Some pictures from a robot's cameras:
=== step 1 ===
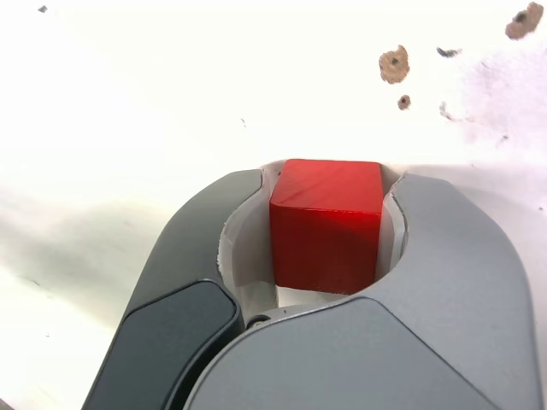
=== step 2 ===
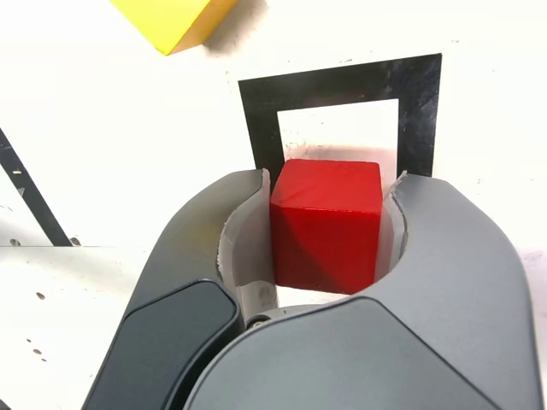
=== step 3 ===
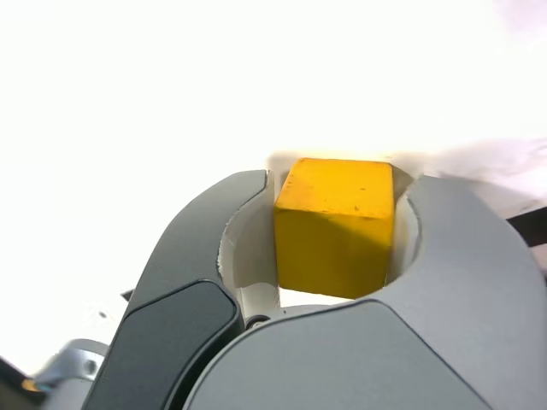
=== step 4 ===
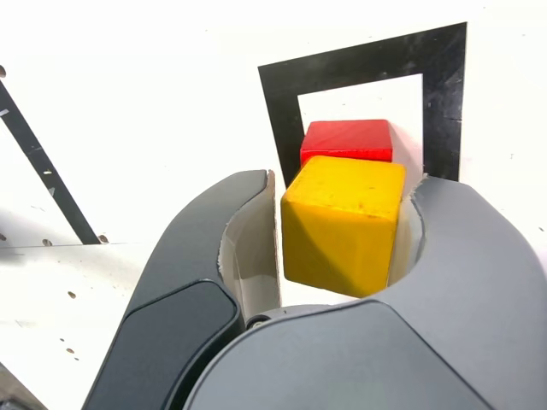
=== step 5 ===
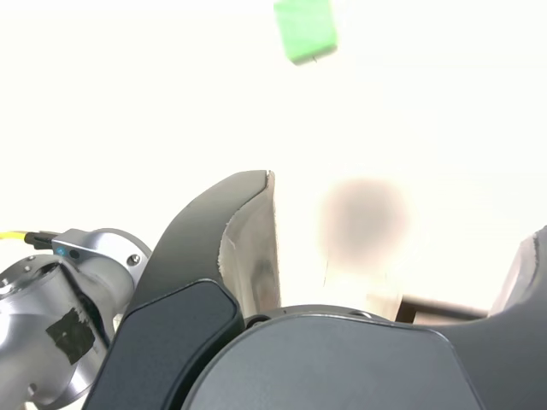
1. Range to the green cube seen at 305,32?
0.256 m.
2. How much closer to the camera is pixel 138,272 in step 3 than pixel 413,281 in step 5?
0.102 m.
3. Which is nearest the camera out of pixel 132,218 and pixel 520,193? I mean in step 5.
Pixel 520,193.
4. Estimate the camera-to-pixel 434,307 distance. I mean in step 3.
0.060 m.
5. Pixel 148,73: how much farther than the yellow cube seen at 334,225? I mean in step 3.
0.035 m.
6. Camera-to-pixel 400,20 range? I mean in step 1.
0.112 m.
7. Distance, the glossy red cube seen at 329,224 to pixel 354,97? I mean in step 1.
0.052 m.
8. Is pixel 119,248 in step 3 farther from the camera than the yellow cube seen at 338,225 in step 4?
Yes.
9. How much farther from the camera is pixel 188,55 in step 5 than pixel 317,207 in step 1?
0.174 m.
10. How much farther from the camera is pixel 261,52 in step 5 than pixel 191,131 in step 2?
0.083 m.
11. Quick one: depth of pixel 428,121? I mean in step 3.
0.124 m.
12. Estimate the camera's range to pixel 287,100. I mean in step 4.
0.179 m.
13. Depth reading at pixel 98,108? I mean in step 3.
0.160 m.
